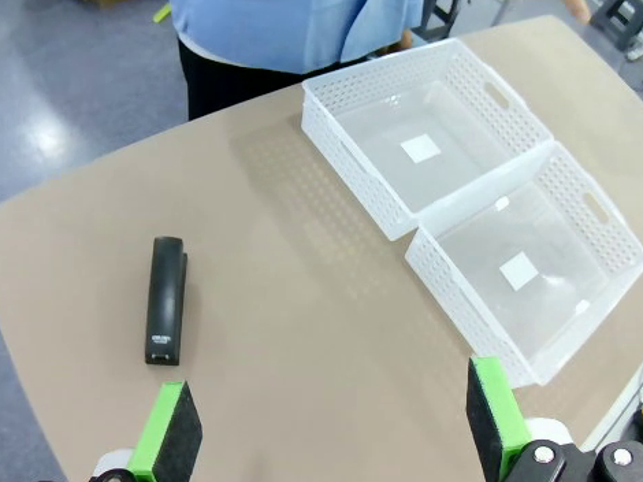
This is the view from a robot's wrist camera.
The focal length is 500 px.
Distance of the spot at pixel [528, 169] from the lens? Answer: 24.9 inches
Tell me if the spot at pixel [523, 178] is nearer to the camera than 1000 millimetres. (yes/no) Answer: Yes
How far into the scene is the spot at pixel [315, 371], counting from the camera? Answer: 18.9 inches
